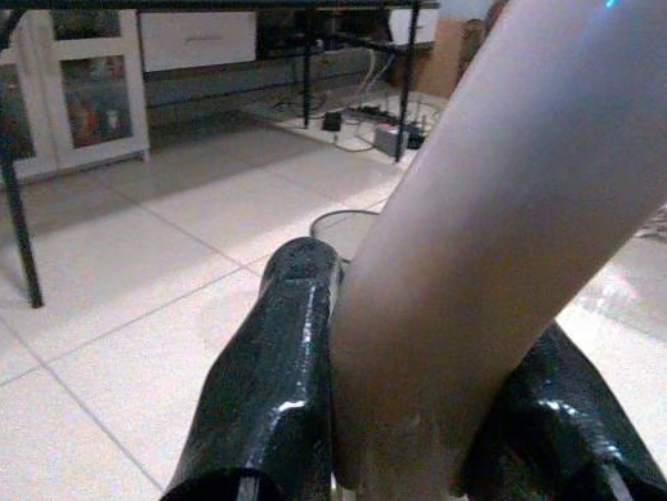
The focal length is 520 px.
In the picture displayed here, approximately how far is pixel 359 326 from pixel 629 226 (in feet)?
0.110

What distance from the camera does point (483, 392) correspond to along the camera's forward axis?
6.1 centimetres

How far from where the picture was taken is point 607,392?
60 millimetres

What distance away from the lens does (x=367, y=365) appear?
62 millimetres

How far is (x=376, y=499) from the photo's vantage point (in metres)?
0.071

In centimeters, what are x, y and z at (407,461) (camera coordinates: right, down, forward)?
(0.9, 2.7, 6.6)

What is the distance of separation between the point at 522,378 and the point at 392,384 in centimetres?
1.5

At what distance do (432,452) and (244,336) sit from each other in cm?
2.8

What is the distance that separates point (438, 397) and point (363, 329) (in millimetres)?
12

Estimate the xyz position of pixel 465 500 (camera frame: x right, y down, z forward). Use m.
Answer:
(0.019, 0.035, 0.074)

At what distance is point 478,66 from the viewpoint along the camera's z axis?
0.201ft

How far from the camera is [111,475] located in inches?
32.59

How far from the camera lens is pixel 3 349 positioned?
102.4 centimetres

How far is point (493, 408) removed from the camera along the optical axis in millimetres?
62

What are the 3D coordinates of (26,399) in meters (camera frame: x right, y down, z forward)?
(-0.541, 0.262, 0.929)

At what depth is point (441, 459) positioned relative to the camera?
0.067 m

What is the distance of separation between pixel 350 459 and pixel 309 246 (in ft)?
0.123
